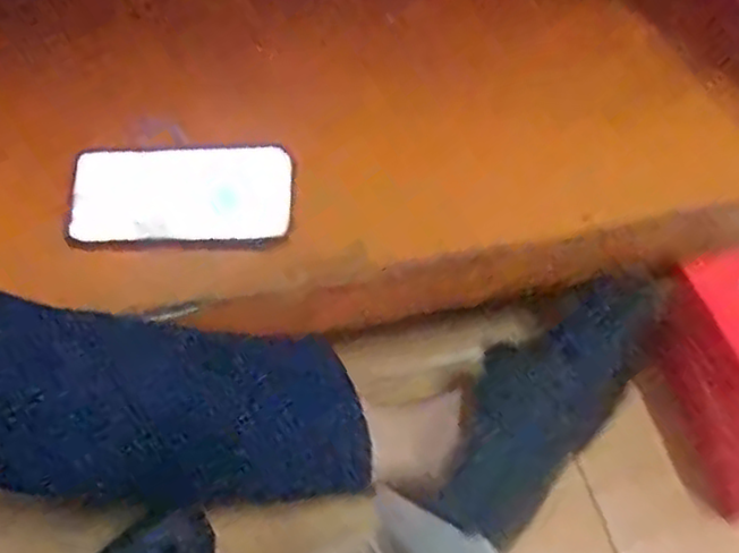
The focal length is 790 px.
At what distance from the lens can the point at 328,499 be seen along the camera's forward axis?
59.3 cm

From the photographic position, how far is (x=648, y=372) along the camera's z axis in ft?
1.99

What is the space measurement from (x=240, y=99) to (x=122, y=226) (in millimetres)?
141

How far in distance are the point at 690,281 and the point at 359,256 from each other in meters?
0.25

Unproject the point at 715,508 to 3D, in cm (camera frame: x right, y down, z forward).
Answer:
(25.9, 17.3, 59.2)

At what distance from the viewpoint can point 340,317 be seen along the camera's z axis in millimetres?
608

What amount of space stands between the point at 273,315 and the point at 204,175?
115mm

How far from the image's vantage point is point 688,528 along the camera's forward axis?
0.59m

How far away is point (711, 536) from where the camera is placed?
59.1cm

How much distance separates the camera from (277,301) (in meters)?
0.58

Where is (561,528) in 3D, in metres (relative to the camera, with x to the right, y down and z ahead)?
(0.143, 0.188, 0.588)

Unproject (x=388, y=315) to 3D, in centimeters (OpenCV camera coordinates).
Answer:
(1.5, 3.1, 61.8)

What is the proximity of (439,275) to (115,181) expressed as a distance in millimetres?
250

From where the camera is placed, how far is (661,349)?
60.2 cm

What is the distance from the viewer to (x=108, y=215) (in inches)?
22.61

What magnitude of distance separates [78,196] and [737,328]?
495 mm

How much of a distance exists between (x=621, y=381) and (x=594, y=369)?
2.2cm

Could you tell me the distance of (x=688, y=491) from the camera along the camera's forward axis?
0.60 metres
